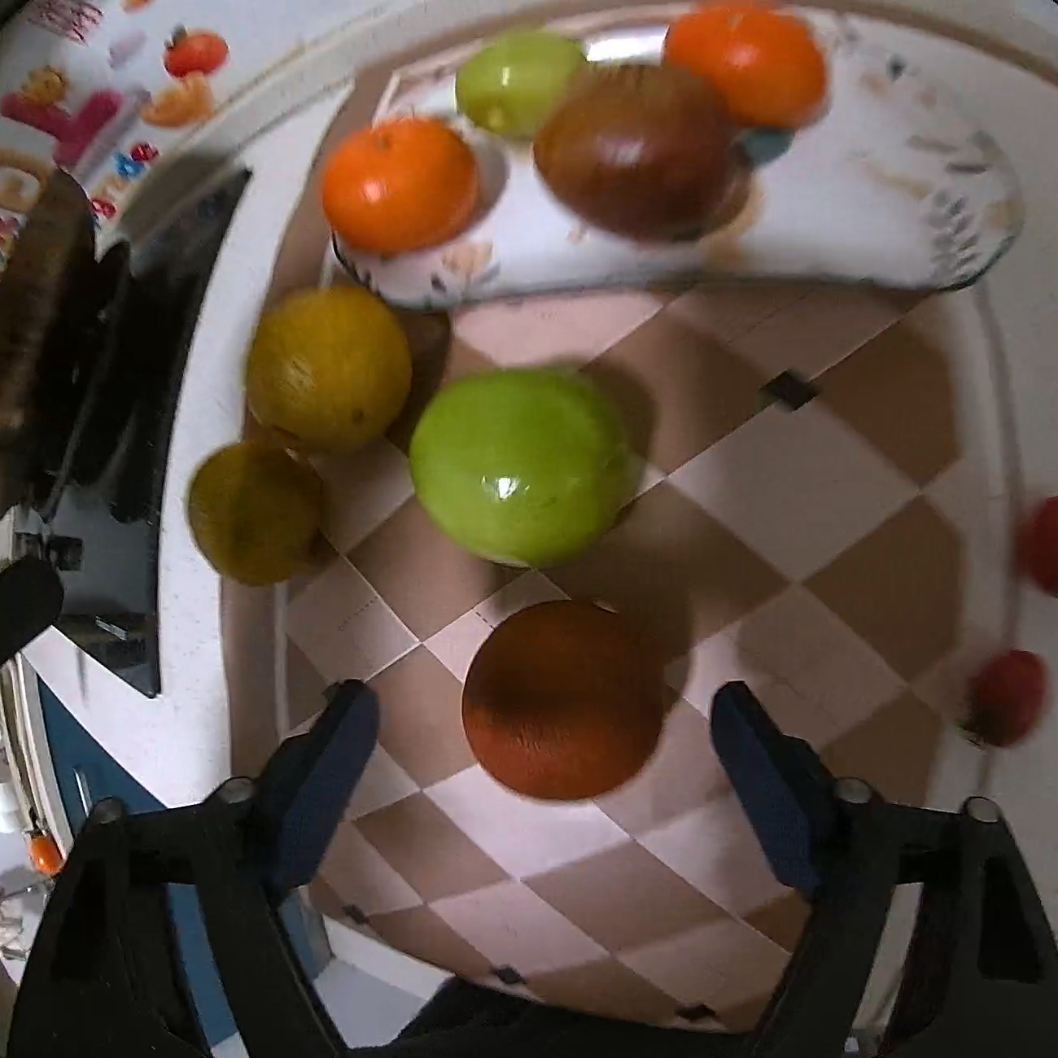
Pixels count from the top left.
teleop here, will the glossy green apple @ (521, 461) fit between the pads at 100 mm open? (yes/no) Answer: yes
